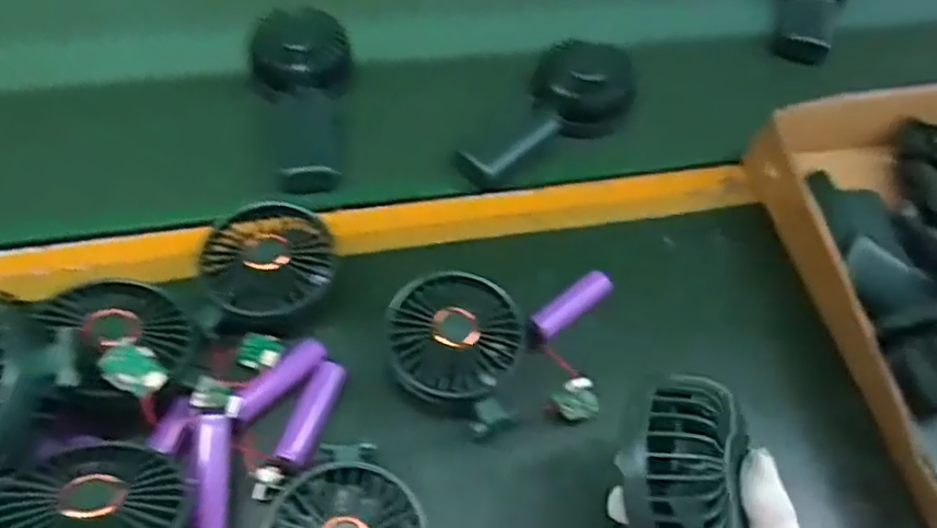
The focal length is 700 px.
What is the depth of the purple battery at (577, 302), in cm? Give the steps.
Edge pixels: (533, 334), (609, 276)
Real size: about 6.7 cm
Size in the image = sqrt((609 - 533)^2 + (334 - 276)^2) = 96 px
Depth = focal length * real size / size in the image = 700 * 6.7 / 96 = 48.9 cm
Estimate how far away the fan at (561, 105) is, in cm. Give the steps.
Edge pixels: (614, 45), (487, 189)
Real size: about 16.1 cm
Size in the image = sqrt((614 - 487)^2 + (189 - 45)^2) = 192 px
Depth = focal length * real size / size in the image = 700 * 16.1 / 192 = 58.7 cm
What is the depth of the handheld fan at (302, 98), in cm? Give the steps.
Edge pixels: (296, 9), (311, 193)
Real size: about 15.3 cm
Size in the image = sqrt((311 - 296)^2 + (193 - 9)^2) = 185 px
Depth = focal length * real size / size in the image = 700 * 15.3 / 185 = 57.9 cm
